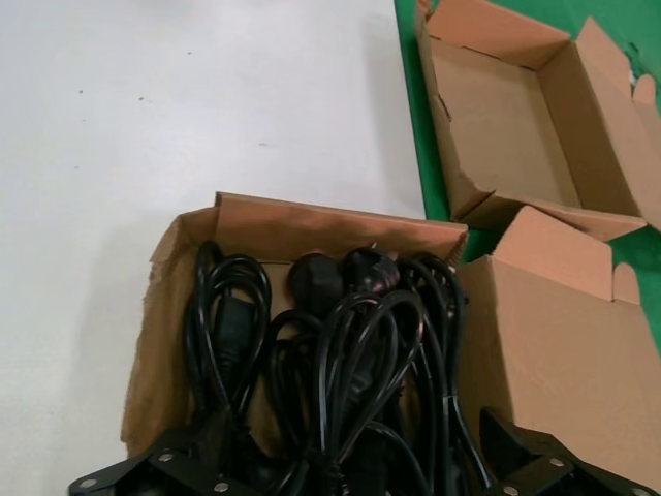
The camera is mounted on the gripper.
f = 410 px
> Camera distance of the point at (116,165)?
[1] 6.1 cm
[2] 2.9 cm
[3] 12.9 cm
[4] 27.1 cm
4
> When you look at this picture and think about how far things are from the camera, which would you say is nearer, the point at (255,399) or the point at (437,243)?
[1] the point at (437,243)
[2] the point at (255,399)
2
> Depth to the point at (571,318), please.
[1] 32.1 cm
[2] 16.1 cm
1
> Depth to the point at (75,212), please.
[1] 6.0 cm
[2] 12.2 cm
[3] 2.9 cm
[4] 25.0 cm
4
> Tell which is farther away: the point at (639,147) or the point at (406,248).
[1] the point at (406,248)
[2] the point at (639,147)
2
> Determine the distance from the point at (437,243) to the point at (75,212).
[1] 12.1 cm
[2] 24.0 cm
2
